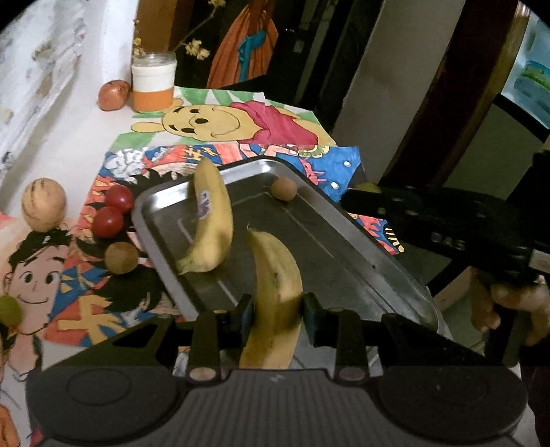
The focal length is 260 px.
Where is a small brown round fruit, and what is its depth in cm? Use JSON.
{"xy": [283, 188], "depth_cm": 28.2}
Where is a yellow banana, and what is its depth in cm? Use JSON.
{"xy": [275, 292], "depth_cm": 13.5}
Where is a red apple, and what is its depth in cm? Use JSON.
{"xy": [113, 94], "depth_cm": 33.8}
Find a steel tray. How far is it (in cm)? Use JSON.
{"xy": [343, 248], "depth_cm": 26.7}
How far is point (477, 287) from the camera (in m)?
0.151
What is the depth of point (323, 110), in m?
2.021
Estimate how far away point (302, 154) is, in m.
0.349
